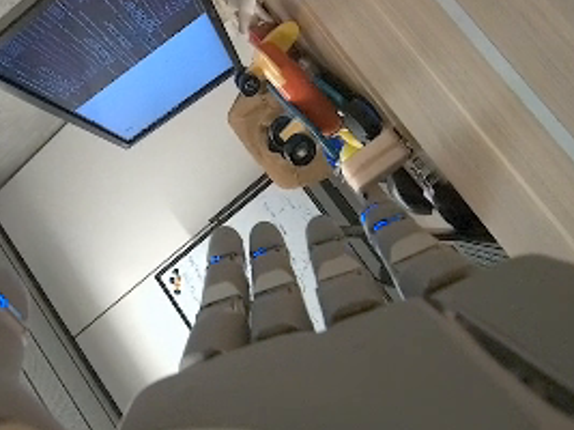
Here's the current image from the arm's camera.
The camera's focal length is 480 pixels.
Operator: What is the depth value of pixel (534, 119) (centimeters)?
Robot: Approximately 35.2 centimeters.
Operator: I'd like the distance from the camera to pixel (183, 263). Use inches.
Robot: Approximately 85.1 inches.
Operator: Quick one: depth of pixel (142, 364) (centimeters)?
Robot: Approximately 236.6 centimeters.
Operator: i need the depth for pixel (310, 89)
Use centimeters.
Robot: Approximately 94.1 centimeters.
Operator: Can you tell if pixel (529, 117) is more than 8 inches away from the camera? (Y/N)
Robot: Y.
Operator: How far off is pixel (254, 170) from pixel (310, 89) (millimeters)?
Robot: Approximately 1407 millimeters.
